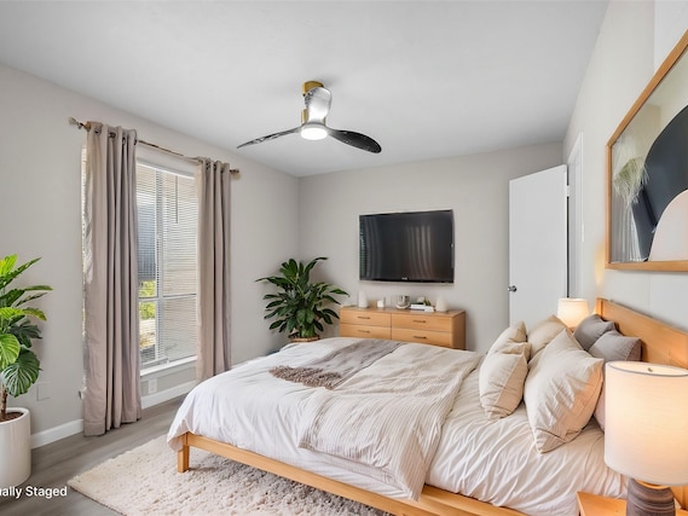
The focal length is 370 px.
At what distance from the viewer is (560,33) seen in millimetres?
2061

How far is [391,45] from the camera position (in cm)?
217

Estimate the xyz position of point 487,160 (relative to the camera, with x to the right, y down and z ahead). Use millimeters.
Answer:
(1647, -1122, 4237)

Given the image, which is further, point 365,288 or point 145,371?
point 365,288

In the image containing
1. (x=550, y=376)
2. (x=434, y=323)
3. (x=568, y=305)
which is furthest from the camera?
(x=434, y=323)

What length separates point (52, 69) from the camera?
245cm

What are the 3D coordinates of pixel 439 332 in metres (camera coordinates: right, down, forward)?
(1.04, 0.81, 4.02)

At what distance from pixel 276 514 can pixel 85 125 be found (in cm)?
294

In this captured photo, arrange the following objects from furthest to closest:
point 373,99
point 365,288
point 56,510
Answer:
point 365,288
point 373,99
point 56,510

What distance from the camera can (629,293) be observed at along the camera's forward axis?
1.64 metres

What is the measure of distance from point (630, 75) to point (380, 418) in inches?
74.1

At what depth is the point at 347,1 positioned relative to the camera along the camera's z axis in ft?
5.97

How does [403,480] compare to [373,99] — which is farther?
[373,99]

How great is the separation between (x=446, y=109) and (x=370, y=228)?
2.02m

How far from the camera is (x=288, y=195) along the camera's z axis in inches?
205

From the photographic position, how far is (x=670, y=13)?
1218 mm

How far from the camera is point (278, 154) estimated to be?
431 cm

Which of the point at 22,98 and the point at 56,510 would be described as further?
the point at 22,98

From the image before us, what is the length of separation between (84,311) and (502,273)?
3994 millimetres

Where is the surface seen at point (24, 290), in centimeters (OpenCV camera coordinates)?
(-189, 19, 218)

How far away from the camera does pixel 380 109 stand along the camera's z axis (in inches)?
121

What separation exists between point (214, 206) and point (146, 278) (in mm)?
975

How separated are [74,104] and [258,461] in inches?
111
